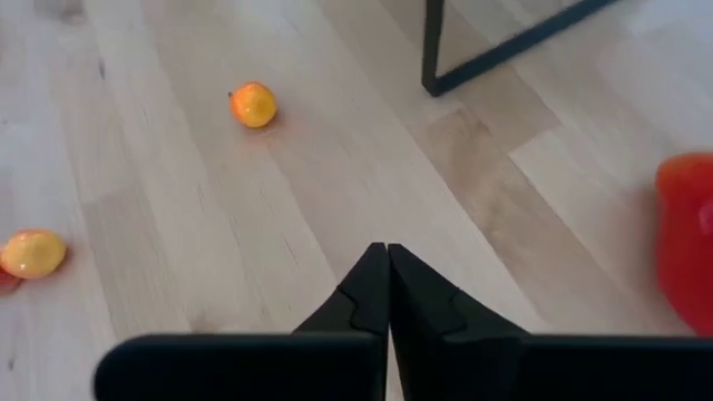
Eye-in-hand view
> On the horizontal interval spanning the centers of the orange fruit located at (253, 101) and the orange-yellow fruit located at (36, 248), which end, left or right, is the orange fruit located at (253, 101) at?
right
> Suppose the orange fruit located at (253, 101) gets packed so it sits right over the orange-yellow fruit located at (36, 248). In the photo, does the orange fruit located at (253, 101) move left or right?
left
